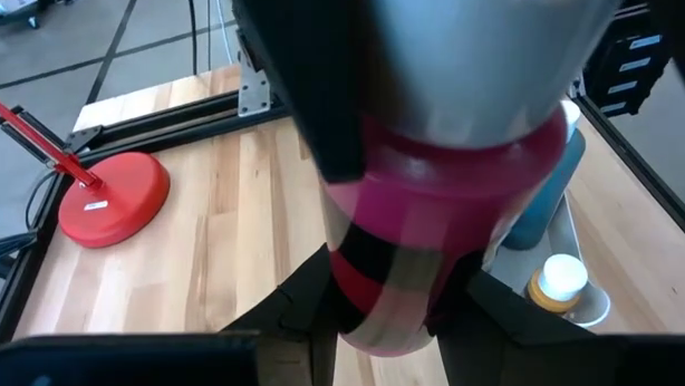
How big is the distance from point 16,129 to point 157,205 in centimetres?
17.2

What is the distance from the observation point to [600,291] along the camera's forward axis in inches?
9.87

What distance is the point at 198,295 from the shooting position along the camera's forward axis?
0.40m

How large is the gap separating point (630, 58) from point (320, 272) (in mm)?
683

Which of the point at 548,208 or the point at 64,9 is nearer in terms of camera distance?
the point at 548,208

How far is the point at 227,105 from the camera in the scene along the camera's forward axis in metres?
0.58

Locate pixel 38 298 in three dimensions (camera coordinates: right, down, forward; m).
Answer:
(-0.372, 0.129, 0.444)

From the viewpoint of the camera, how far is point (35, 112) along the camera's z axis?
234.2cm

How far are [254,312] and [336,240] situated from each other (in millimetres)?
20

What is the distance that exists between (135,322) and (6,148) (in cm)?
253.3

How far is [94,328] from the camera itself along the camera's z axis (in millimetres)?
404

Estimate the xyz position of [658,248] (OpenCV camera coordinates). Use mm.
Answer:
(299, 52, 331)

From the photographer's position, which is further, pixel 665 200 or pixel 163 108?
pixel 163 108

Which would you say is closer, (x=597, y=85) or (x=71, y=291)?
(x=71, y=291)

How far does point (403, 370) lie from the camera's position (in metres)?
0.32

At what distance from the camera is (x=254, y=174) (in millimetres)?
493

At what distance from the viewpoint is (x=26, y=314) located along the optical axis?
434 mm

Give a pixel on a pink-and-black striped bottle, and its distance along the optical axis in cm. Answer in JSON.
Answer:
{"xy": [437, 204], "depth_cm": 4.8}
